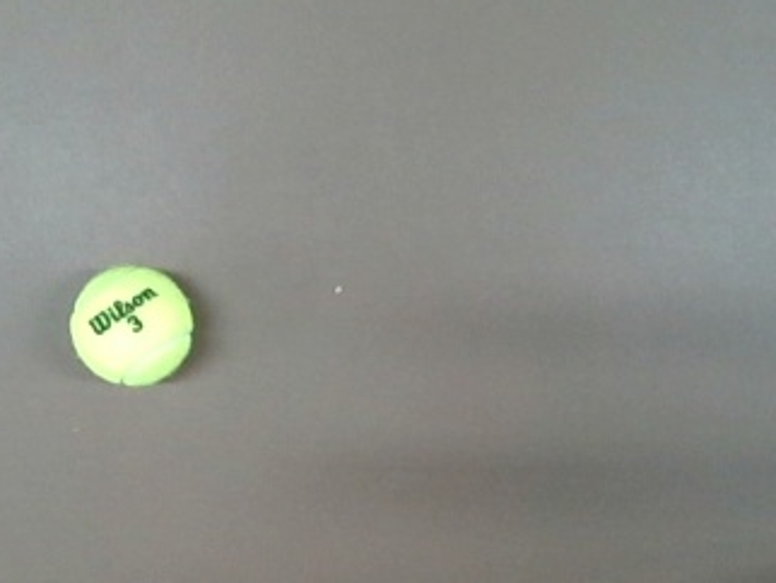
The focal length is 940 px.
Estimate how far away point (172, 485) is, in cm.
59.0
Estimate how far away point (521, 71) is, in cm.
55.2
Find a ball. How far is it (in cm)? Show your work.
Location: (128, 324)
Opposite edges: (71, 326), (191, 326)
Apparent size = 191 - 71 = 120 px
Physical size ≈ 6.7 cm
Depth = focal length · physical size / apparent size = 940 · 6.7 / 120 = 52.5 cm
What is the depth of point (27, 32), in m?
0.545
